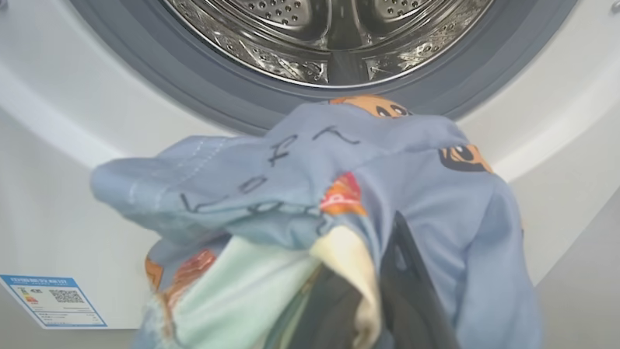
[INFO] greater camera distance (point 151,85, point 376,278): point 151,85
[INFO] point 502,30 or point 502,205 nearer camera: point 502,205
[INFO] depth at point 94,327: 48.6 cm
